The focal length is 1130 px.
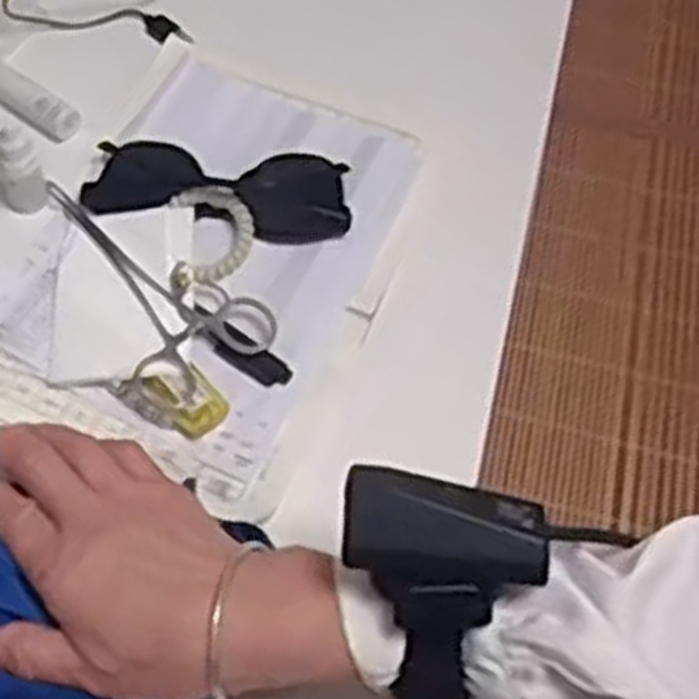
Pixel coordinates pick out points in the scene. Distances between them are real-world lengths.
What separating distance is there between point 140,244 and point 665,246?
699 millimetres

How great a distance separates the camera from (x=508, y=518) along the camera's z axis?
0.41m

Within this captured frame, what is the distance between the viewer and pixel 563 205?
1.15m

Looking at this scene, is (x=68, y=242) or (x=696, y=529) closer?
(x=696, y=529)

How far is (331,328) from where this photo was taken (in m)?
0.57

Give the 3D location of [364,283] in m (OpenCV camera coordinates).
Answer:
(0.007, -0.034, 0.582)

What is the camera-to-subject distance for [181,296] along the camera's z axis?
1.818 ft

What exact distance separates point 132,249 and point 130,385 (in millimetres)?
74

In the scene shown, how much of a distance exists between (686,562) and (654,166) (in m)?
0.80

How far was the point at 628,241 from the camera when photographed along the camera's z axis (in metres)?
1.14

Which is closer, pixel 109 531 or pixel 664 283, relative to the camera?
pixel 109 531

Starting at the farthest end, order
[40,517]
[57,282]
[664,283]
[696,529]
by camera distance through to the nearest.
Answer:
[664,283], [57,282], [40,517], [696,529]

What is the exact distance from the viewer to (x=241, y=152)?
0.63m

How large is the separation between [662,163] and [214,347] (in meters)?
0.73

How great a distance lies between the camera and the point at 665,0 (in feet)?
4.09

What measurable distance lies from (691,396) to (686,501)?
0.300 feet

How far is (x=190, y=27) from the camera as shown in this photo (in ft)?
2.14

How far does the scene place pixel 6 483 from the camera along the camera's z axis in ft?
1.61

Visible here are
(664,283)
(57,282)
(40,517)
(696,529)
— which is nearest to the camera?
(696,529)

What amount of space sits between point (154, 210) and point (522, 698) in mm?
291

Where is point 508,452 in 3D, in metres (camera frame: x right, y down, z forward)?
(0.132, 0.084, 1.015)

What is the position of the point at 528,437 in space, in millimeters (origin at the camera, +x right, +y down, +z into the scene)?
(149, 72, 1020)

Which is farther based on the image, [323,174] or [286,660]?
[323,174]
